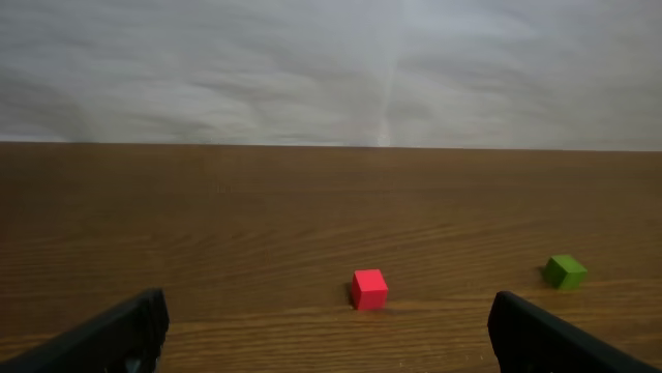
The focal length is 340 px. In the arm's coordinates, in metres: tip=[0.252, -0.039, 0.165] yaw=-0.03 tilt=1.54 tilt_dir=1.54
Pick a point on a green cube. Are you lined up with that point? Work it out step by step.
Green cube: pixel (564, 271)
Where the gripper would land, going straight down: below the image
Gap right in the image ~ 0.269 m
Gap up in the image ~ 0.213 m
Image right, in the arm's axes = (cos(yaw), sin(yaw)) = (cos(-0.03), sin(-0.03)) = (1.000, -0.030)
Image up, in the arm's axes = (-sin(yaw), cos(yaw)) = (0.030, 1.000)
Move = gap right * image right + gap up * image up = 0.269 * (1.000, -0.030) + 0.213 * (0.030, 1.000) = (0.275, 0.205) m
Goal = tip + move = (0.252, -0.039) + (0.275, 0.205) = (0.527, 0.166) m
Distance to move = sqrt(0.275**2 + 0.205**2) = 0.343 m
Lined up (within 0.02 m)? 0.343 >= 0.02, so no
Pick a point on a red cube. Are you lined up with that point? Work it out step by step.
Red cube: pixel (368, 288)
Where the gripper would land, going straight down: below the image
Gap right in the image ~ 0.050 m
Gap up in the image ~ 0.162 m
Image right, in the arm's axes = (cos(yaw), sin(yaw)) = (cos(-0.03), sin(-0.03)) = (1.000, -0.030)
Image up, in the arm's axes = (-sin(yaw), cos(yaw)) = (0.030, 1.000)
Move = gap right * image right + gap up * image up = 0.050 * (1.000, -0.030) + 0.162 * (0.030, 1.000) = (0.055, 0.161) m
Goal = tip + move = (0.252, -0.039) + (0.055, 0.161) = (0.307, 0.122) m
Distance to move = sqrt(0.055**2 + 0.161**2) = 0.170 m
Lined up (within 0.02 m)? 0.170 >= 0.02, so no
